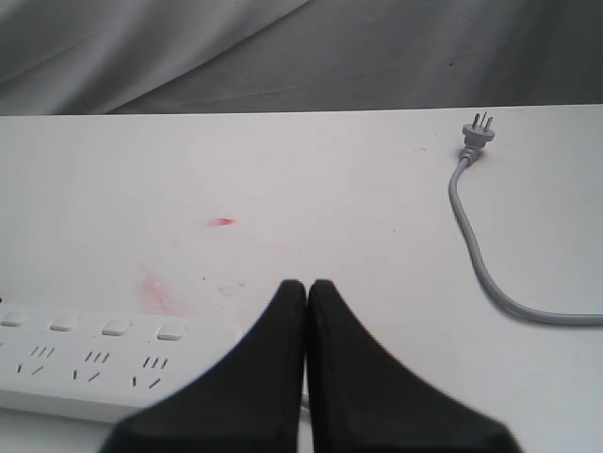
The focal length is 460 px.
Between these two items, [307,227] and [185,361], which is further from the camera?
[307,227]

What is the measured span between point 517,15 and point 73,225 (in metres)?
1.020

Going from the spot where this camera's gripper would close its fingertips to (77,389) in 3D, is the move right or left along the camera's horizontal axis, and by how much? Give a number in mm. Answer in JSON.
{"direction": "left", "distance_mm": 140}

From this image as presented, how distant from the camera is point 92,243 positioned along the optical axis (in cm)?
46.0

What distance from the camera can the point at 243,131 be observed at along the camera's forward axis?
0.659m

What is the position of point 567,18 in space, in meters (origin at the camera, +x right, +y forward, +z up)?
(0.590, 1.036, 0.415)

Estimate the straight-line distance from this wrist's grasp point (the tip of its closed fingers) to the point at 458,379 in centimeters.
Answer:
21.1

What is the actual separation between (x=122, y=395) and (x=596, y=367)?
0.291 meters

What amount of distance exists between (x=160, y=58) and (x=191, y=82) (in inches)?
3.88

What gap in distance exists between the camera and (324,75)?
3.949 ft

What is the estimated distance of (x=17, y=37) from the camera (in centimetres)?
126.5

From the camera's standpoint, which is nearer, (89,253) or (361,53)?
(89,253)

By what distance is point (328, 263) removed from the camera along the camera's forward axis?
15.66 inches

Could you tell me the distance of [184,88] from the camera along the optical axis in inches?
50.99

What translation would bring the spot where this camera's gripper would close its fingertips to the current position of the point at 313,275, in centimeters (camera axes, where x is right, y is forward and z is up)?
(0.9, 26.7, -2.4)

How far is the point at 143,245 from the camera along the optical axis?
1.470ft

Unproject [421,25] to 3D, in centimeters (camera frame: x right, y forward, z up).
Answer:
(28.6, 110.5, 42.8)

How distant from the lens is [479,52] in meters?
1.110

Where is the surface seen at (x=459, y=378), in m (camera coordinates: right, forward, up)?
(0.099, 0.292, -0.108)

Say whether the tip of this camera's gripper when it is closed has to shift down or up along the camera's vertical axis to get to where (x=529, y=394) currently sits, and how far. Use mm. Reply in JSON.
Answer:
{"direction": "down", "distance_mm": 78}

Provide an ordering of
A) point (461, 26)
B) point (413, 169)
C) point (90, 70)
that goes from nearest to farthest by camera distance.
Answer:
point (413, 169) < point (461, 26) < point (90, 70)

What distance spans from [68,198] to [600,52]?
44.50 inches

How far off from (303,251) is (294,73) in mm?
888

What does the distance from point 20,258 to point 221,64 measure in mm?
897

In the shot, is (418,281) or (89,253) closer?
(418,281)

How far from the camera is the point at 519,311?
1.073 ft

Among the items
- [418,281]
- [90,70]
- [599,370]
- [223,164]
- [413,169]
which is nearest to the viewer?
[599,370]
